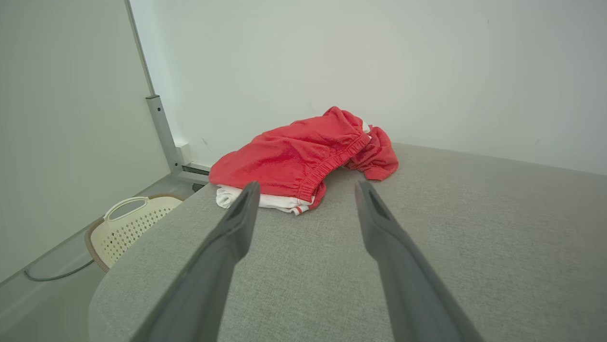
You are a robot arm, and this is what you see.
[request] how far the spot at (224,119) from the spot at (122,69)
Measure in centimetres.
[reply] 33.2
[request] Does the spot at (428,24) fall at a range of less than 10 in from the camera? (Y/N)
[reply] N
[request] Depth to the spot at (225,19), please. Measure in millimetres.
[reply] 701
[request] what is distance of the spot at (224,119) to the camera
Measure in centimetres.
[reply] 85.5
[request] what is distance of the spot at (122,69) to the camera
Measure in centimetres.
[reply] 70.2
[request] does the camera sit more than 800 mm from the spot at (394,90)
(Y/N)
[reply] N
